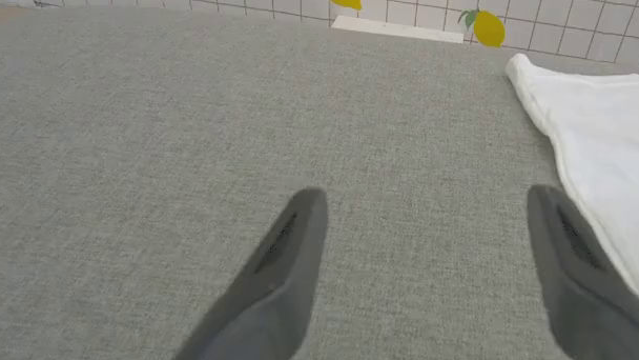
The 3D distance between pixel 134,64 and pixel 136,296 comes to 18.3 cm.
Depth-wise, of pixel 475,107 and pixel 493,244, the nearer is pixel 493,244.
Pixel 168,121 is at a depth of 28.7 cm.
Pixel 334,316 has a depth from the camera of 18.9 cm.
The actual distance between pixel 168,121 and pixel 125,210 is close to 6.7 cm.
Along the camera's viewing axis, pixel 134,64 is 33.8 cm out.
